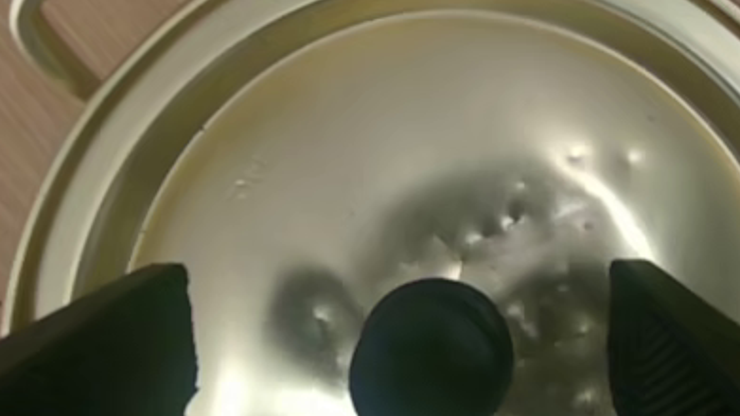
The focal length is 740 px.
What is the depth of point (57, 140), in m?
0.224
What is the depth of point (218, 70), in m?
0.150
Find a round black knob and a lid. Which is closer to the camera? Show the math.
Round black knob: pixel (432, 365), depth ≈ 11.1 cm
Lid: pixel (498, 104), depth ≈ 14.7 cm
Depths: 11.1 < 14.7
Closer to the camera: round black knob
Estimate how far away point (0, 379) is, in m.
0.071
